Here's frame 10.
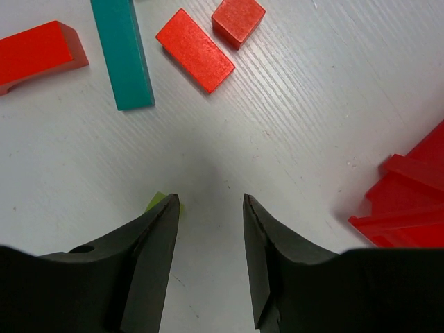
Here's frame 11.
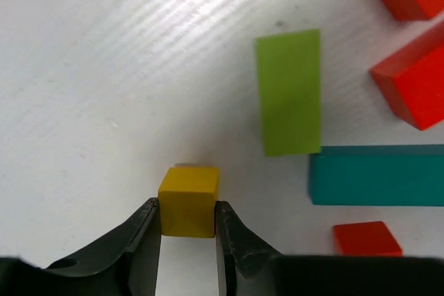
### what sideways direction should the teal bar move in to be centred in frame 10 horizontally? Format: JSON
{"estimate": "right"}

